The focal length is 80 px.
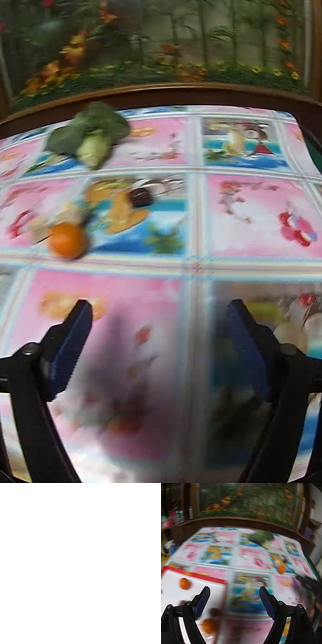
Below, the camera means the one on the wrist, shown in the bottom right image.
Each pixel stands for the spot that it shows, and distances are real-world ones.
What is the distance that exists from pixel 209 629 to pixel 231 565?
0.653 feet

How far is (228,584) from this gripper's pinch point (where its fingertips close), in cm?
7.6

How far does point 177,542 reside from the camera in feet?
3.498

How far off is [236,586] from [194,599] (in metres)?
0.136

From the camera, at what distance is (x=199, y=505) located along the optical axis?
85.1 centimetres

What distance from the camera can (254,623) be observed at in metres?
0.131

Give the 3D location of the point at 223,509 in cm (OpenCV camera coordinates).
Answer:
(-24.5, -82.4, 91.8)

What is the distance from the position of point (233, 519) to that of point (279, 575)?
101.9cm

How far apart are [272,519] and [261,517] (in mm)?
189

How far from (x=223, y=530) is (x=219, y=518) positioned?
2.337ft

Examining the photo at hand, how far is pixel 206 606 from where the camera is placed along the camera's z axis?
0.143 meters

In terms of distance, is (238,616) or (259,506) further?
(259,506)

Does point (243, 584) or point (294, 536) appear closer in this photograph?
point (243, 584)

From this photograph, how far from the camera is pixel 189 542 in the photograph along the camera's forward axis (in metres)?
0.325

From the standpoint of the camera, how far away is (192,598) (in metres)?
0.147

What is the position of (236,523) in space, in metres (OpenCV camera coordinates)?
(-0.062, -0.583, 1.006)

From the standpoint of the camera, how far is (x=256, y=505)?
2.903ft

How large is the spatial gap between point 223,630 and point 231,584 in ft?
0.399

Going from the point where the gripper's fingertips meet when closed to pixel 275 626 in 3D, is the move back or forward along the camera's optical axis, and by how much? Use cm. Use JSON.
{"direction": "back", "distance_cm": 8.7}

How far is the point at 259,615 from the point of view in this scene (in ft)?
0.481

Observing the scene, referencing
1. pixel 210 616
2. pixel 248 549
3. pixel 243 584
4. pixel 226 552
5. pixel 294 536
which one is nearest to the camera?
pixel 210 616

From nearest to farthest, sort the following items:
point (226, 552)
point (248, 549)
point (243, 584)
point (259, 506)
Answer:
point (243, 584)
point (226, 552)
point (248, 549)
point (259, 506)

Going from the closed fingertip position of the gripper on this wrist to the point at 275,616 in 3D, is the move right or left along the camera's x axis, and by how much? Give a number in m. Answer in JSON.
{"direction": "right", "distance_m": 0.047}

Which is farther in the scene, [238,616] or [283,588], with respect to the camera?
[283,588]

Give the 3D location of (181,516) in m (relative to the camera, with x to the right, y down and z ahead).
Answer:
(-1.074, -0.911, 0.873)

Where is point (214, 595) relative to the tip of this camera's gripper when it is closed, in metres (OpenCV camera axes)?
(-0.053, 0.038, 0.040)

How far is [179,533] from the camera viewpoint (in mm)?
935
